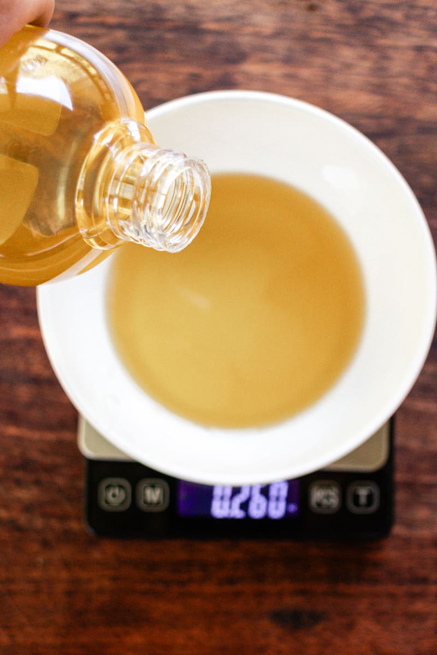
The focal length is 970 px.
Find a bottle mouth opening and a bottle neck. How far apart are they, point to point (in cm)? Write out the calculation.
Bottle mouth opening: at (171, 199), depth: about 25.4 cm
Bottle neck: at (142, 192), depth: about 23.6 cm
Difference across the image: about 0.6 cm
Depth difference = 25.4 - 23.6 = 1.8 cm
Total distance = sqrt(difference across the image^2 + depth difference^2) = sqrt(0.6^2 + 1.8^2) = 1.9 cm
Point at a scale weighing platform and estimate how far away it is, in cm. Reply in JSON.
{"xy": [243, 505], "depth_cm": 30.7}
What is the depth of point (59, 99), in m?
0.230
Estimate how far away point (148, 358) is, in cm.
33.1
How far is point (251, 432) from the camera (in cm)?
31.6
